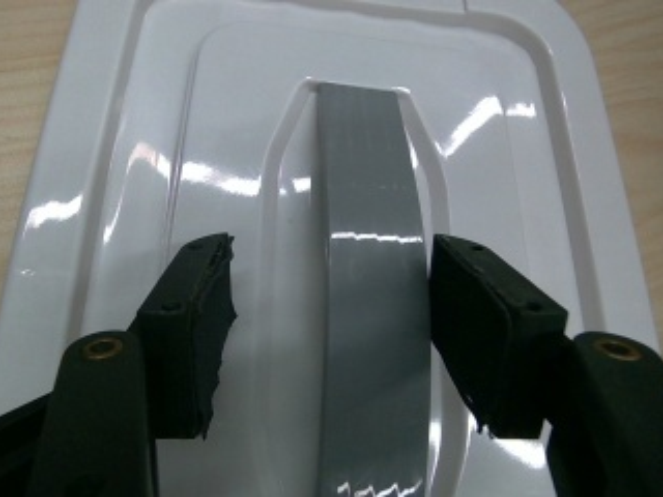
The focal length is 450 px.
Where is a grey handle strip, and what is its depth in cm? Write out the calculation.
Location: (378, 346)
Edges: (331, 291), (426, 290)
Size in pixels = sqrt((426 - 331)^2 + (291 - 290)^2) = 95 px
Actual size ≈ 2.1 cm
Depth = focal length * actual size / size in pixels = 450 * 2.1 / 95 = 9.9 cm
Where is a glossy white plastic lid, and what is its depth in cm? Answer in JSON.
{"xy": [177, 156], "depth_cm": 13.5}
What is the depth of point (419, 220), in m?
0.107
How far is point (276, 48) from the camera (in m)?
0.151
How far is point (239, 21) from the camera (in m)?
0.151
